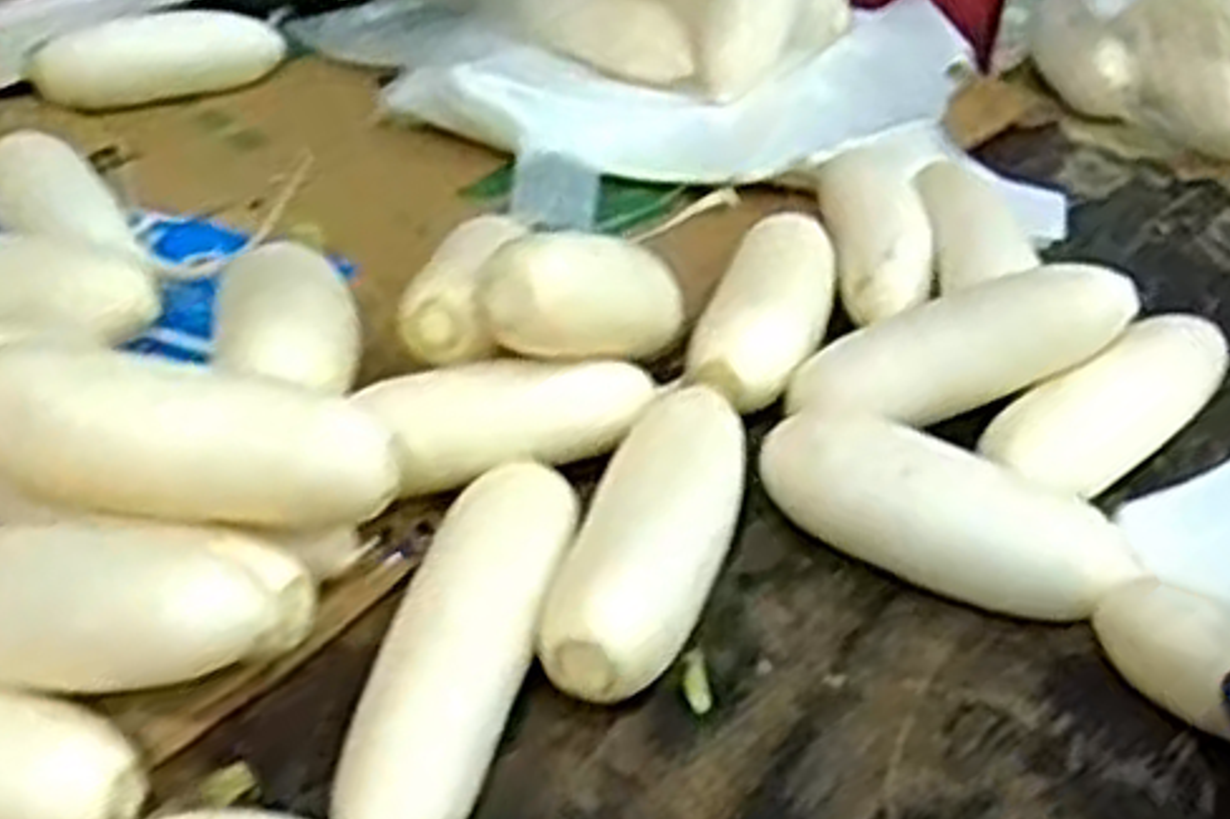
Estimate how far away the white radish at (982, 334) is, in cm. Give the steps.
Edges: (787, 414), (1128, 277)
Actual size ≈ 19.1 cm
Size in the image = √((1128 − 787)² + (414 − 277)²) = 367 px
Focal length ≈ 1530 px
Distance = focal length × actual size / size in the image = 1530 × 19.1 / 367 = 79.6 cm
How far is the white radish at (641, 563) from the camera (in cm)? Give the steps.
Edges: (720, 393), (577, 698)
Actual size ≈ 15.4 cm
Size in the image = √((720 − 577)² + (698 − 393)²) = 337 px
Distance = focal length × actual size / size in the image = 1530 × 15.4 / 337 = 69.9 cm
